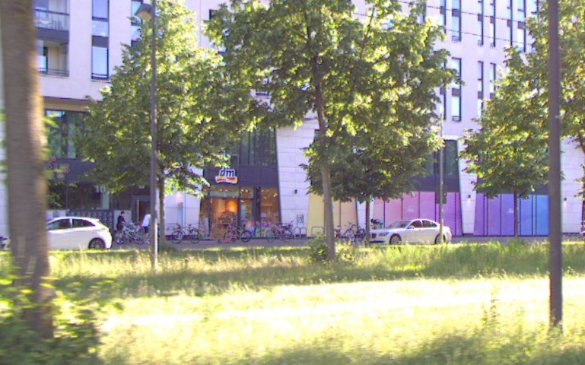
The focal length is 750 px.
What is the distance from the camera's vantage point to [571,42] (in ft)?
75.6

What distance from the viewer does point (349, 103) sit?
20.8 m

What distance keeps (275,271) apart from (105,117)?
538 inches

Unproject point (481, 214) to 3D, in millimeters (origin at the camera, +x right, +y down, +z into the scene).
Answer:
(14385, 2318, 57115)

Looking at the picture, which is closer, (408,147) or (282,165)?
(408,147)

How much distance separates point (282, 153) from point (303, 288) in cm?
3564

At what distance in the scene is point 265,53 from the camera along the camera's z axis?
1905 cm

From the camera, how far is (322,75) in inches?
779

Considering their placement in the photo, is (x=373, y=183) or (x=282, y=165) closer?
(x=373, y=183)

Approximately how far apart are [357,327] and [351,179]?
2575 centimetres

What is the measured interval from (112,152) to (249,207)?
64.4ft

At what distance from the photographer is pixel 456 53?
184 feet

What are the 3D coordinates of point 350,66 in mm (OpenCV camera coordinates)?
(1484, -2863, 19323)

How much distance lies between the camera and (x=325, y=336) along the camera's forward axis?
272 inches

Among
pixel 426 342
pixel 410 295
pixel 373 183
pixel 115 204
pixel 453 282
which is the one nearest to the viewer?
pixel 426 342

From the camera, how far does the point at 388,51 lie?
18.0 m

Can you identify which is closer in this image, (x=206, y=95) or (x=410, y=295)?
(x=410, y=295)

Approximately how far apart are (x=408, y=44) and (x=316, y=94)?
2.85 metres

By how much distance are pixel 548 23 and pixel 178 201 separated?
37.2 m

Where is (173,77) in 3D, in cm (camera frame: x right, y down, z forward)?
(-451, -380, 2836)

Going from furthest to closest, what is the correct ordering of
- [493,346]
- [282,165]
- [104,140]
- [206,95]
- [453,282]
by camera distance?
[282,165] > [104,140] > [206,95] > [453,282] > [493,346]

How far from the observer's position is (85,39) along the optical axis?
1553 inches

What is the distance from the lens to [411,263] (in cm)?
1919
